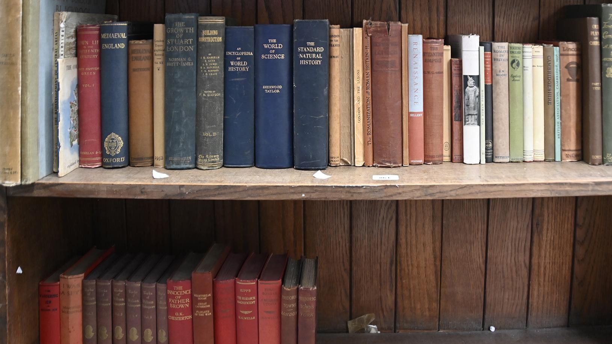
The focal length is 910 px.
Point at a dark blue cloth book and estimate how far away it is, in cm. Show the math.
Location: (179, 90)
Endpoints: (179, 168), (181, 13)
Apparent span = √((181 − 179)² + (168 − 13)²) = 155 px
Actual span ≈ 21.8 cm
Distance = focal length × actual span ÷ apparent span = 910 × 21.8 ÷ 155 = 128.0 cm
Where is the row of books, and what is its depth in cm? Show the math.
Location: (179, 327)
Endpoints: (39, 327), (314, 327)
Apparent span = 314 − 39 = 275 px
Actual span ≈ 40.3 cm
Distance = focal length × actual span ÷ apparent span = 910 × 40.3 ÷ 275 = 133.4 cm
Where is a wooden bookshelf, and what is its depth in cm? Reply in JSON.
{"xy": [387, 188], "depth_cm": 122.5}
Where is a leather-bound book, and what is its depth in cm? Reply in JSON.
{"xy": [206, 321], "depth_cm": 131.4}
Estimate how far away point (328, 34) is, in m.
1.276
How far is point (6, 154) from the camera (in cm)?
121.1
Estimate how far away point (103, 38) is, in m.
1.272
